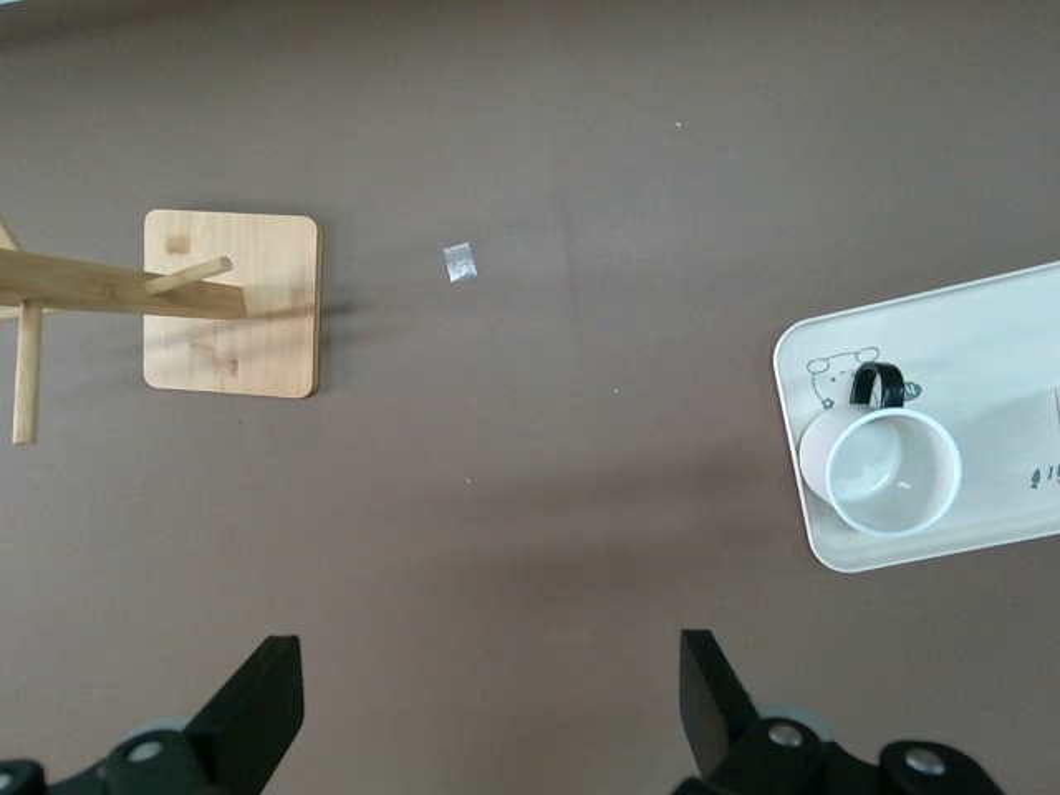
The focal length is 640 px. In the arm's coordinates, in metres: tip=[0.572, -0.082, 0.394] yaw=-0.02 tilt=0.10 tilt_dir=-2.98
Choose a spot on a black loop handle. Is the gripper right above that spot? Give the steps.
Black loop handle: pixel (891, 385)
Where the gripper would land: (569, 425)
Offset right in the image ≈ 0.242 m
Offset up in the image ≈ 0.038 m
Image right, in the arm's axes = (cos(yaw), sin(yaw)) = (cos(-0.02), sin(-0.02)) = (1.000, -0.020)
Image up, in the arm's axes = (-sin(yaw), cos(yaw)) = (0.020, 1.000)
Move = offset right × image right + offset up × image up = 0.242 × (1.000, -0.020) + 0.038 × (0.020, 1.000) = (0.243, 0.033) m
Goal = tip + move = (0.572, -0.082) + (0.243, 0.033) = (0.815, -0.049) m
Distance to move = √(0.243² + 0.033²) = 0.245 m
Lined up (within 0.02 m)? 0.245 ≥ 0.02, so no
